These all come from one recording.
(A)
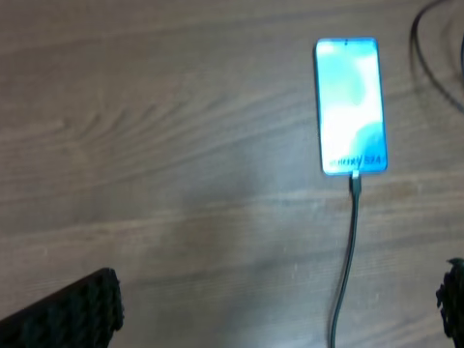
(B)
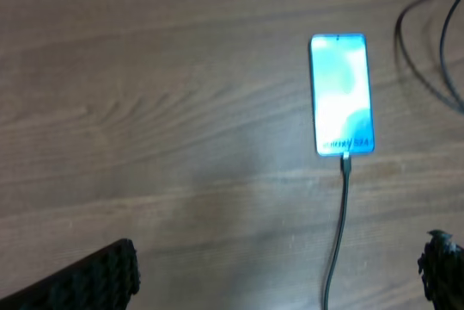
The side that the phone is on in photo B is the right.
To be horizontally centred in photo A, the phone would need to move left.
